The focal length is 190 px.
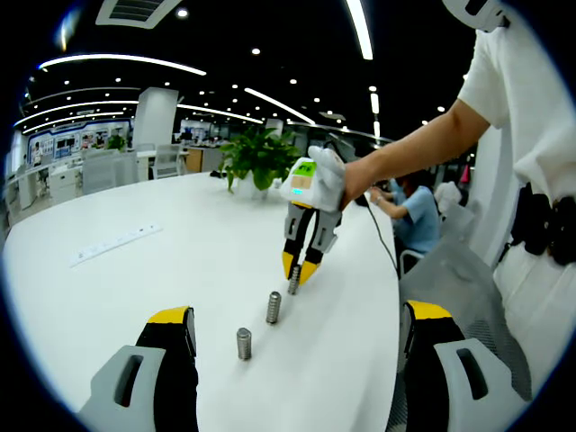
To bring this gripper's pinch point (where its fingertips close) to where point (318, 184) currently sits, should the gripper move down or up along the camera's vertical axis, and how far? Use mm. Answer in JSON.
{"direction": "up", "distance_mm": 100}

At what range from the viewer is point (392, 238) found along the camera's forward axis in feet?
2.121

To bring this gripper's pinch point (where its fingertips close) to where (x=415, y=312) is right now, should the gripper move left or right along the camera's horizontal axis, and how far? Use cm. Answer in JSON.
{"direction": "right", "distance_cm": 6.3}

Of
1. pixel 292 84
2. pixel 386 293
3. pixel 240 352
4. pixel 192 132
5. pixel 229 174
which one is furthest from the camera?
pixel 192 132

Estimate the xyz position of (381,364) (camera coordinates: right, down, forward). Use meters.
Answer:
(0.120, 0.201, 0.189)

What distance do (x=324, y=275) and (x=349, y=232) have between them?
279mm

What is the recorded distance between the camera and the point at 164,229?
0.418m

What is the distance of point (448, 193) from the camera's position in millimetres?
1822

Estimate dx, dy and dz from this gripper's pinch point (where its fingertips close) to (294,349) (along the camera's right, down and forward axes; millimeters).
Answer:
(-4, 112, 94)

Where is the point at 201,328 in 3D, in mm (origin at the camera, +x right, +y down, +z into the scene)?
(-128, 148, 206)

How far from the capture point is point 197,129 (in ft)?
17.233

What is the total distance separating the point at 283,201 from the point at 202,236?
1.477ft

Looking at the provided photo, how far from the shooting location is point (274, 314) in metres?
0.236

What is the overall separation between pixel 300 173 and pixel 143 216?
0.523 m

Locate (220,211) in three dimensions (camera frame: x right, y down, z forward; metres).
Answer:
(-0.248, -0.026, 0.594)

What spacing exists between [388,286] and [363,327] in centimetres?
14.8

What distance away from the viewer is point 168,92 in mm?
3725

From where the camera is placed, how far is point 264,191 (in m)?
0.778

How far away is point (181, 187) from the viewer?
0.773 meters

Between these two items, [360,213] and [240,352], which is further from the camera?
[360,213]

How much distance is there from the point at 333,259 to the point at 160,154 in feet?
9.684

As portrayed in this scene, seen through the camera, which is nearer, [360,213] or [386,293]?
[386,293]

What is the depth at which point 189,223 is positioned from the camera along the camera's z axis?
475 millimetres

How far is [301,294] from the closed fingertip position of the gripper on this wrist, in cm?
21.3

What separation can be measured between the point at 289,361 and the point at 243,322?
8.6 centimetres

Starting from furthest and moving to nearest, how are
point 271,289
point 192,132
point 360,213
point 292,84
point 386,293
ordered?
point 192,132, point 292,84, point 360,213, point 386,293, point 271,289

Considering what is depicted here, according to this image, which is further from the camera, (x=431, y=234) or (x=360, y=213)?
(x=431, y=234)
